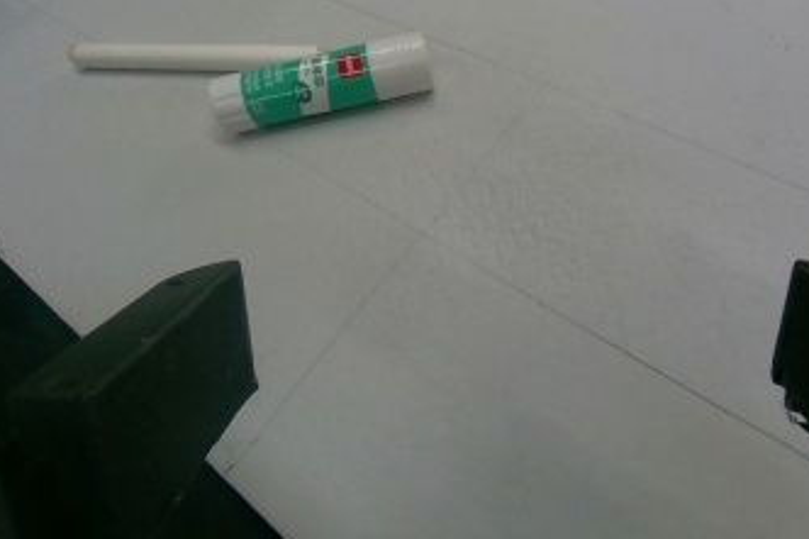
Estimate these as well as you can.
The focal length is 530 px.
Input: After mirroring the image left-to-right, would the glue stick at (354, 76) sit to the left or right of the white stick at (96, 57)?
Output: Left.
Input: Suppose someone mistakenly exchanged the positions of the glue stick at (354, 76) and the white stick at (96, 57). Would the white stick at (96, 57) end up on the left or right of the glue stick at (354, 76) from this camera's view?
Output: Right.
